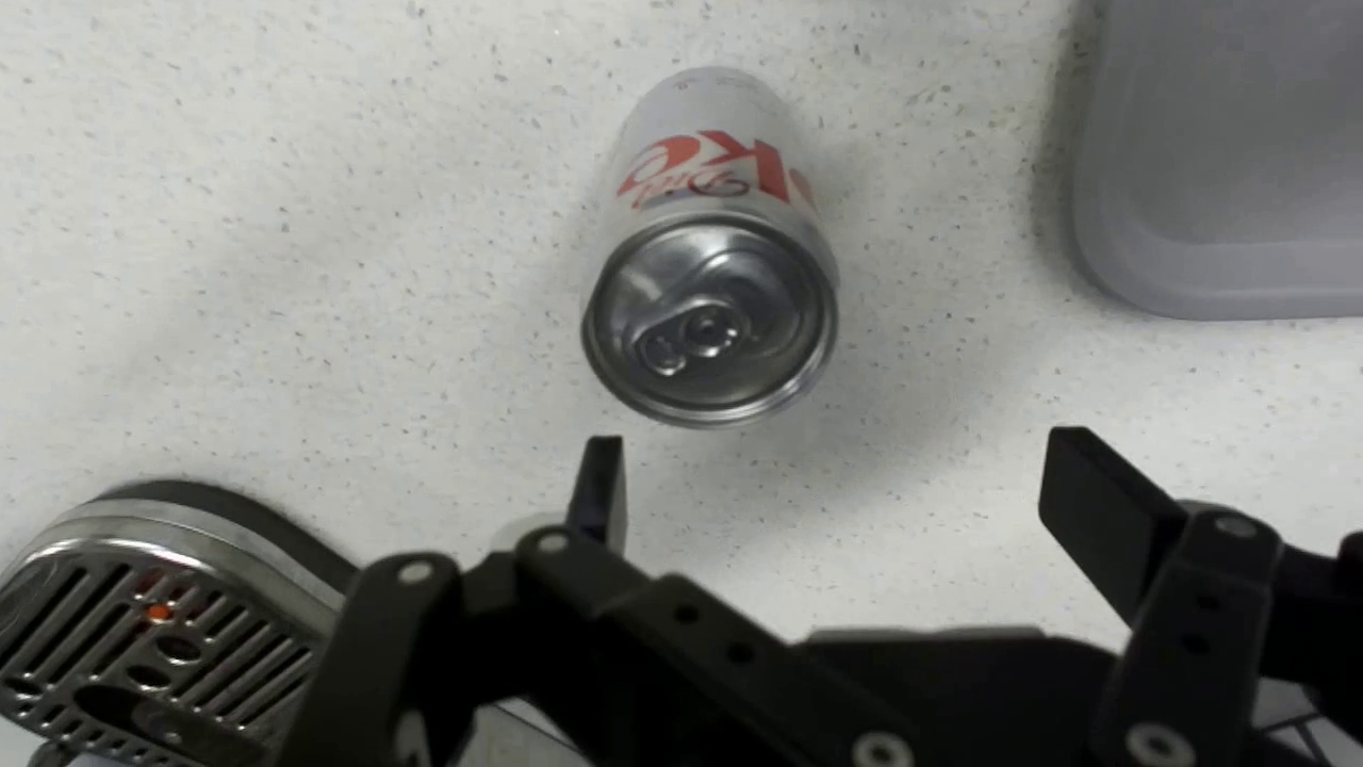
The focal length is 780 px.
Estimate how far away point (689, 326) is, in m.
0.16
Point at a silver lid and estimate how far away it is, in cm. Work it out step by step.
Position in the image: (711, 310)
Endpoints: (604, 271), (816, 373)
Apparent size = √((816 - 604)² + (373 - 271)²) = 235 px
Physical size ≈ 5.1 cm
Distance from the camera = focal length × physical size / apparent size = 780 × 5.1 / 235 = 16.9 cm
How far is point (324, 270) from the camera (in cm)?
27.6
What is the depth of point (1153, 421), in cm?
30.5
